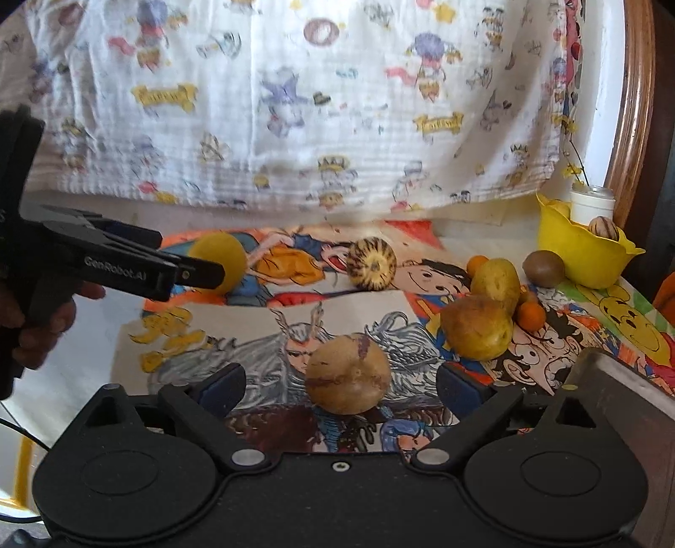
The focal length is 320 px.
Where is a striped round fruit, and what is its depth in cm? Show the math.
Location: (373, 263)
Edges: (371, 236), (371, 290)
Size in pixels = 290 - 236 = 54 px
True size ≈ 5.0 cm
Distance from the camera = focal length * true size / size in pixels = 320 * 5.0 / 54 = 29.6 cm
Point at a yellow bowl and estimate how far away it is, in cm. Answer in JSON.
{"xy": [587, 261], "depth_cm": 36.2}
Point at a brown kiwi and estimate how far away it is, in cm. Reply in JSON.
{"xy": [543, 269], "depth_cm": 36.4}
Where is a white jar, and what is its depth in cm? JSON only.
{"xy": [591, 204], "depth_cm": 34.9}
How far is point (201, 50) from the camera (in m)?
0.219
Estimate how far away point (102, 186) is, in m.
0.267
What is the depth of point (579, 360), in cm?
23.8
